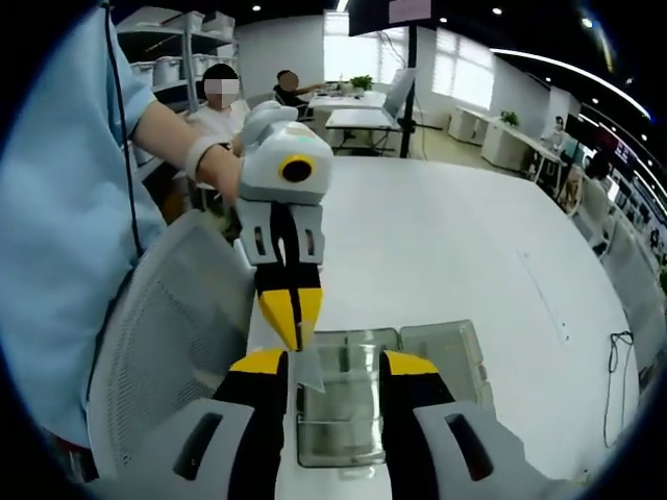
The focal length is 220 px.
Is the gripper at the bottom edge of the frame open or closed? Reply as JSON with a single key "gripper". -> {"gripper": "open"}
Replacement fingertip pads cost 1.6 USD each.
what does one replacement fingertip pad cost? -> 1.6 USD
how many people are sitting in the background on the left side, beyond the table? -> Two people
How far is it from the box near (354, 422) over to pixel (202, 252) (centimetres)? -> 29.4
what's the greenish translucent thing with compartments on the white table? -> It's a plastic compartment box with its lid open.
quick check: the box near (354, 422) or pixel (467, 305) closer to cam? -> box near (354, 422)
